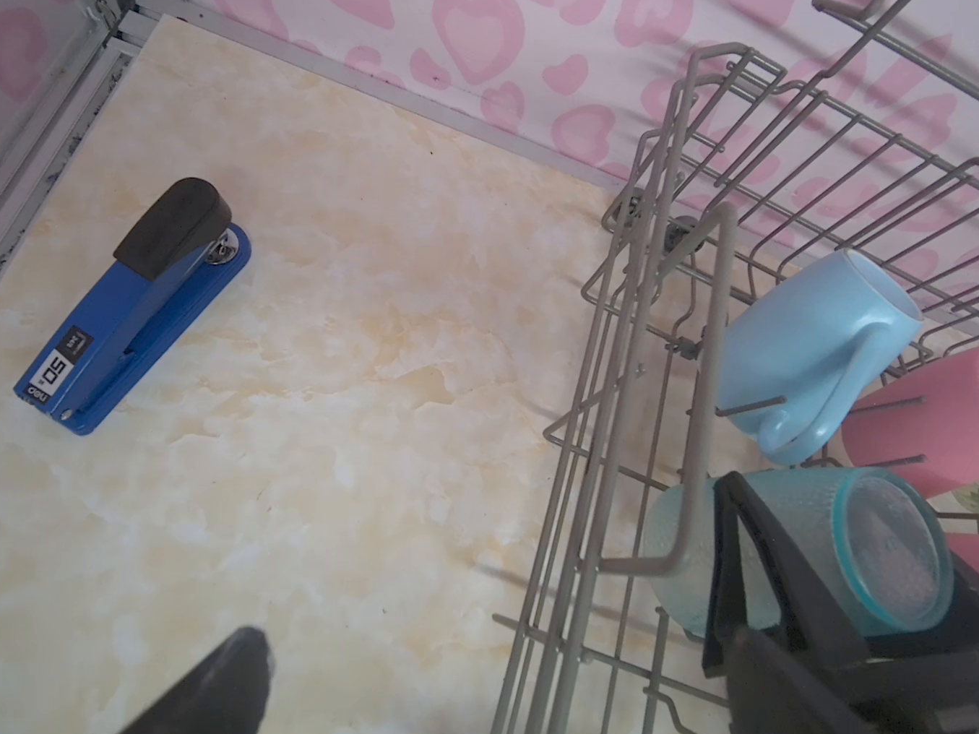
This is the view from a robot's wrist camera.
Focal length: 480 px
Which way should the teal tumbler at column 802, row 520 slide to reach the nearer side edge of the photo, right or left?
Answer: Right
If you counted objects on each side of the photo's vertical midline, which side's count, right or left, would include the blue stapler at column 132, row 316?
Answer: Left
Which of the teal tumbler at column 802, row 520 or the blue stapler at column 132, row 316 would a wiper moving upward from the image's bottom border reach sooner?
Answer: The teal tumbler
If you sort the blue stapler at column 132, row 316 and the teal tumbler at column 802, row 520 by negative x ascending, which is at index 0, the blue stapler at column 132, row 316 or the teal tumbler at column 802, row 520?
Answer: The teal tumbler
